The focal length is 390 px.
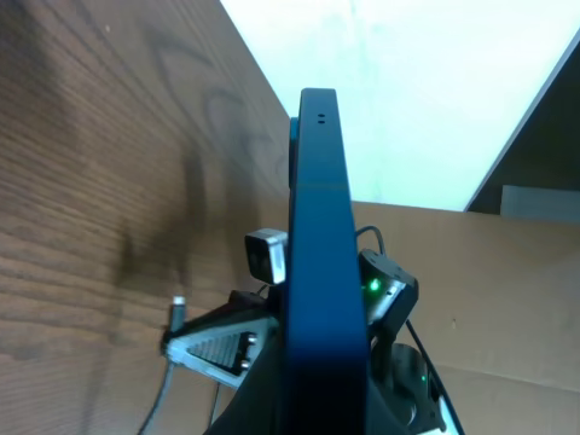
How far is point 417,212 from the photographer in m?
1.07

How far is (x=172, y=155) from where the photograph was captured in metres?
0.37

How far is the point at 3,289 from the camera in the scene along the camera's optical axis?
0.763 feet

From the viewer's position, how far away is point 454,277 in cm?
99.4

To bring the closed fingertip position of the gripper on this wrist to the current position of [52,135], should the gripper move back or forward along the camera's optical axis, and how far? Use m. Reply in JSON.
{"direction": "forward", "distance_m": 0.155}

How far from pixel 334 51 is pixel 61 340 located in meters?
0.40

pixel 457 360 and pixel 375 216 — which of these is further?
pixel 375 216

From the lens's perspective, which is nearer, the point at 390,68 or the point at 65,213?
the point at 65,213

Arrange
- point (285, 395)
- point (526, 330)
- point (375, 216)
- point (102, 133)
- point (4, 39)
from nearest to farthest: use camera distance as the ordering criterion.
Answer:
point (285, 395) < point (4, 39) < point (102, 133) < point (526, 330) < point (375, 216)

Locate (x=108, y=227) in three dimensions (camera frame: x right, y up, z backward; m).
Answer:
(-0.138, -0.008, -0.305)

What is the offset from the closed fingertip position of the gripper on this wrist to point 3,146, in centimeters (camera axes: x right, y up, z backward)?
(-16.1, 7.3, -12.7)

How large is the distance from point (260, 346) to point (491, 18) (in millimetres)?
371

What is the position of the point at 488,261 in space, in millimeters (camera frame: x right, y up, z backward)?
(511, -113, -978)

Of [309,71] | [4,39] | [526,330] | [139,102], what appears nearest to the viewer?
[4,39]

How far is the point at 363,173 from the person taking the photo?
0.91 meters

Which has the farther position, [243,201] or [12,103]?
[243,201]

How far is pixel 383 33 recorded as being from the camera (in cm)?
41.6

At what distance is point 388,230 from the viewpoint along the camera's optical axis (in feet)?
3.57

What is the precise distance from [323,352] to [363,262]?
30.4 centimetres

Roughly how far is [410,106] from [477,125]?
0.11m

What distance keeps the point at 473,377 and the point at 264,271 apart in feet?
2.71

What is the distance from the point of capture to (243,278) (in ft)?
1.86

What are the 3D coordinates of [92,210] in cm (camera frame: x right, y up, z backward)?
(-14.1, 0.5, -28.8)

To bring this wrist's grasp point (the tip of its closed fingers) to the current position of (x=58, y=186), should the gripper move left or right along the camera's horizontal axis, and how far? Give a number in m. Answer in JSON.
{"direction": "left", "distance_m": 0.153}

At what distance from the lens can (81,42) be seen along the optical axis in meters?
0.26

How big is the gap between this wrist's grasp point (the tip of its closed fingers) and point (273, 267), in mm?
234

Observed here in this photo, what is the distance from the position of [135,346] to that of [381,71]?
41.2 centimetres
